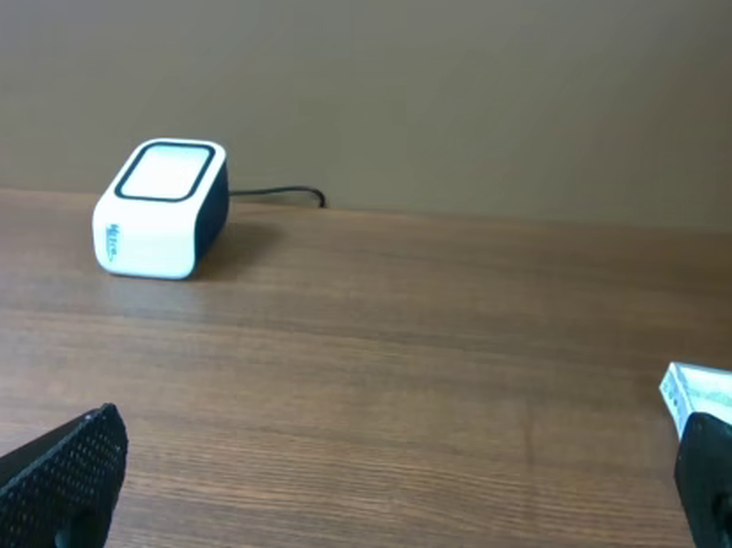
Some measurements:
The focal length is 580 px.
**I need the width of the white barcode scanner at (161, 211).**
around 11.1 centimetres

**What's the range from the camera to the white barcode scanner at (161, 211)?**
around 47.7 centimetres

